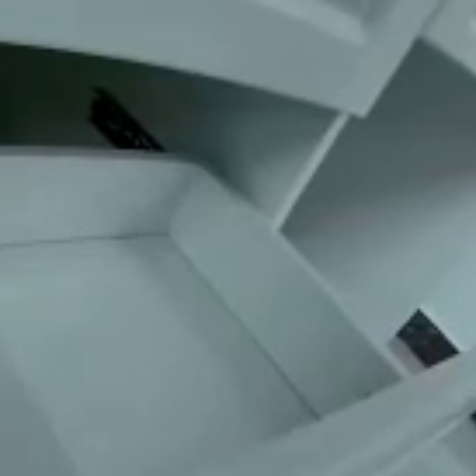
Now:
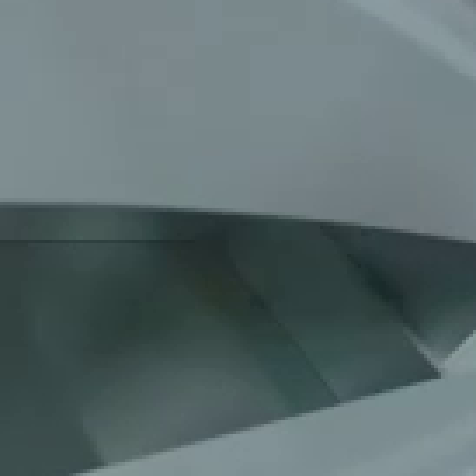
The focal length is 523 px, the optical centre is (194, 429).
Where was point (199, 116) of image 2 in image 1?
out of view
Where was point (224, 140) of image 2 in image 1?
out of view
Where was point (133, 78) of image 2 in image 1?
out of view
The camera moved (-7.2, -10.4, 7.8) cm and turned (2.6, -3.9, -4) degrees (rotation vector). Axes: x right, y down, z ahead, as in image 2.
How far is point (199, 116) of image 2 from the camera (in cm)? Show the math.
Match in image 1: out of view, so can't triangulate
Estimated depth ≈ 8.1 cm
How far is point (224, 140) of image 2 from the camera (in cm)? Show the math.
Match in image 1: out of view, so can't triangulate
Estimated depth ≈ 8.8 cm
